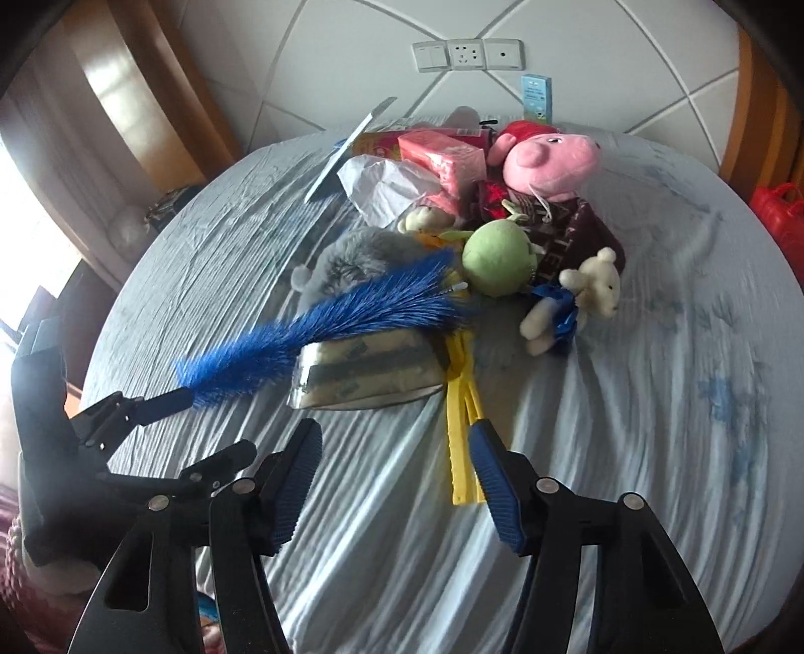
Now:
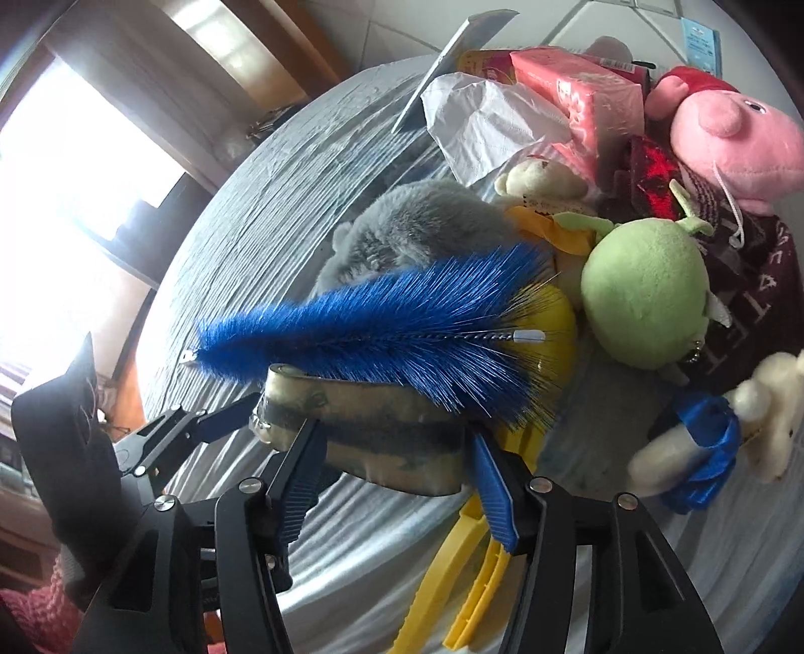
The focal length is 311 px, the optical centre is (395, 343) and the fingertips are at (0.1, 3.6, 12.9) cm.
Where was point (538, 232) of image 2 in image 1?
[435, 244]
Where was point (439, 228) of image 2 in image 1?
[387, 249]
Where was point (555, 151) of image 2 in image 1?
[432, 200]
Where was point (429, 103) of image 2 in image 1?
[346, 178]
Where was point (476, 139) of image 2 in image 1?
[381, 200]
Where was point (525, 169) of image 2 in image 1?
[418, 213]
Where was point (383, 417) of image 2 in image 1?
[404, 346]
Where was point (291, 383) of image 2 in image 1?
[336, 345]
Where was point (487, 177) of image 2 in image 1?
[391, 223]
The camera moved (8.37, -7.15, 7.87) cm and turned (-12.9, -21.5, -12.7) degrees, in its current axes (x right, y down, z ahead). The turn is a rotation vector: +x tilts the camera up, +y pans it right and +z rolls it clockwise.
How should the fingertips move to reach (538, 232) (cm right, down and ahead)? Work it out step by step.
Same point in image 1: (435, 244)
Lens distortion: too large to triangulate
Depth ≈ 14.1 cm
Right of the camera ≈ 7.4 cm
Down from the camera ≈ -5.8 cm
From the fingertips = (right, down, depth) - fingertips = (7.4, -5.8, 14.1) - (0.1, 3.6, 12.9) = (7.3, -9.4, 1.2) cm
Is that point where the fingertips would close? no
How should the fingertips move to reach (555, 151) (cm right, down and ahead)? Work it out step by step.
Same point in image 1: (432, 200)
Lens distortion: too large to triangulate
Depth ≈ 15.6 cm
Right of the camera ≈ 10.5 cm
Down from the camera ≈ -12.7 cm
From the fingertips = (right, down, depth) - fingertips = (10.5, -12.7, 15.6) - (0.1, 3.6, 12.9) = (10.4, -16.3, 2.7) cm
Is that point where the fingertips would close? no
